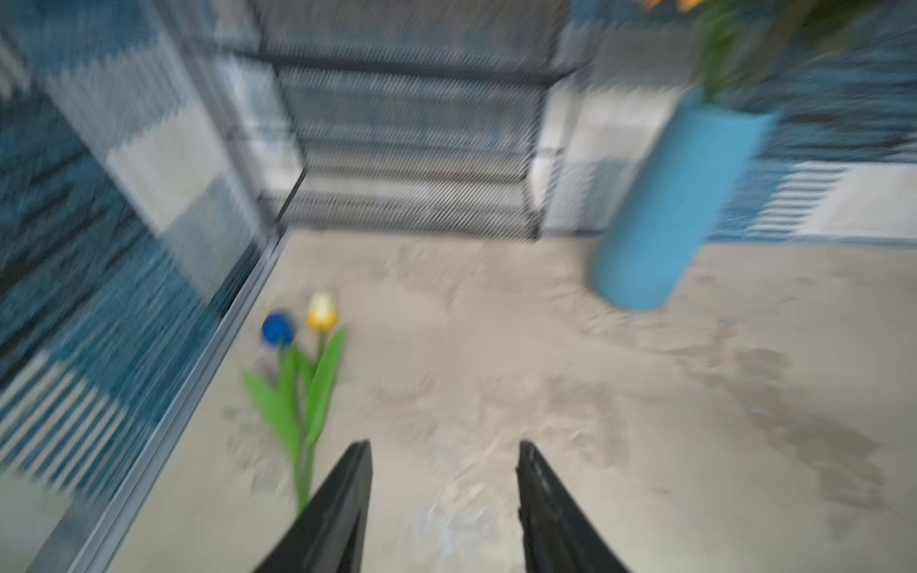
From the camera's view, if the gripper moved a little rightward, would the space between it and the blue tulip near [278, 330] get larger or smaller? larger
In the camera's view, would moving the gripper a little to the left bring it sideways nearer to the yellow tulip near [321, 309]? yes
